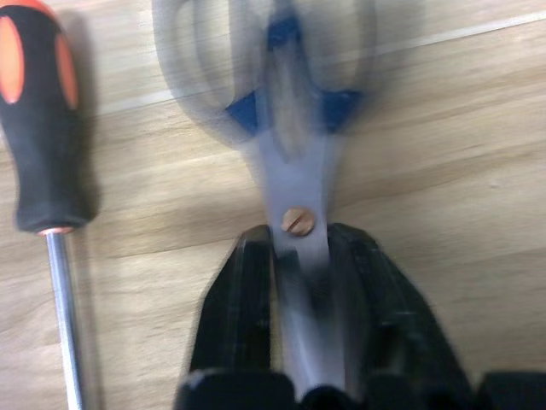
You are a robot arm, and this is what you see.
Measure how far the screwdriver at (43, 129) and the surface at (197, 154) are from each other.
52 mm
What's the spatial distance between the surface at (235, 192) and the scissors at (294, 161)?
27 mm
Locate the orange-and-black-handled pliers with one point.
Not in frame
